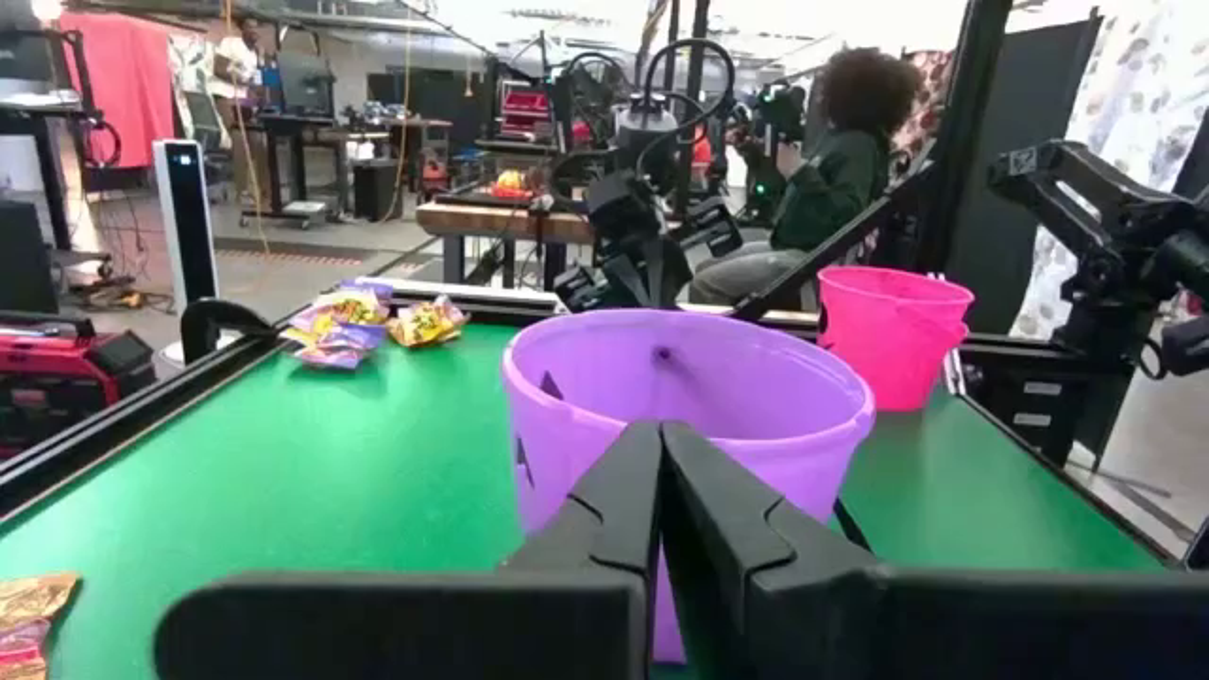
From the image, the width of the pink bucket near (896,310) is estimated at 112 millimetres.
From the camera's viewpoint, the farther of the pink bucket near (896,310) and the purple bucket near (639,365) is the pink bucket.
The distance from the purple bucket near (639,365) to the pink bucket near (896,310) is 293 millimetres.
